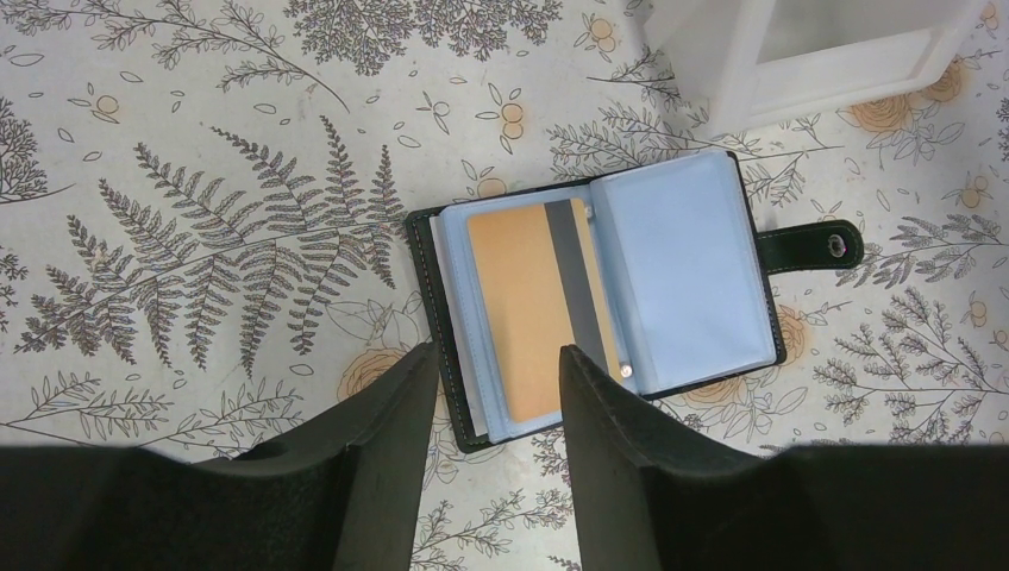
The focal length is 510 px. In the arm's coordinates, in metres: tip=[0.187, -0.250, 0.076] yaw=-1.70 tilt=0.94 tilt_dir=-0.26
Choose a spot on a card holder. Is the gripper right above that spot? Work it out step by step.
Card holder: at (684, 280)
Spot straight below the gripper: (475, 345)
Gap right in the image ~ 0.091 m
Gap up in the image ~ 0.028 m
Image right, in the arm's axes = (cos(yaw), sin(yaw)) = (cos(-1.70), sin(-1.70)) = (-0.129, -0.992)
Image up, in the arm's axes = (-sin(yaw), cos(yaw)) = (0.992, -0.129)
Move = gap right * image right + gap up * image up = 0.091 * (-0.129, -0.992) + 0.028 * (0.992, -0.129) = (0.016, -0.094) m
Goal = tip + move = (0.187, -0.250) + (0.016, -0.094) = (0.203, -0.344) m
Distance to move = sqrt(0.016**2 + (-0.094)**2) = 0.095 m
Lined up (within 0.02 m)? 0.095 >= 0.02, so no
